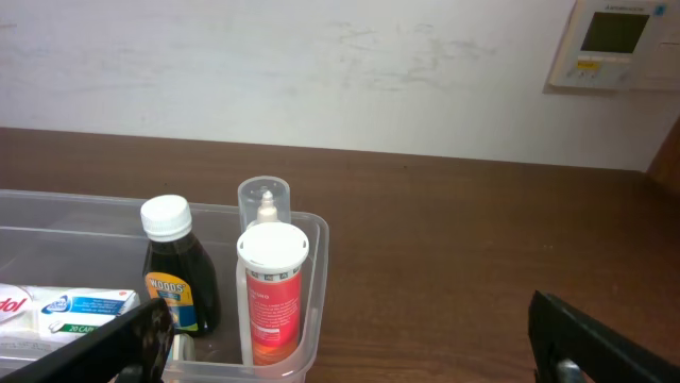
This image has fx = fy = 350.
> Along the line the hand is pointing, how far ahead of the fingertips does the white squeeze tube seen at column 262, row 190 lie? Give it in mm.
111
> The gripper must shift which way to line up with the white squeeze tube seen at column 262, row 190, left or right?
left
> How far must the end effector move forward until its tips are level with the container seen at column 74, row 239? Give it in mm.
157
> Estimate the left/right move needed to align the gripper with the container seen at column 74, row 239. Give it in mm. Count right as positive.
-209
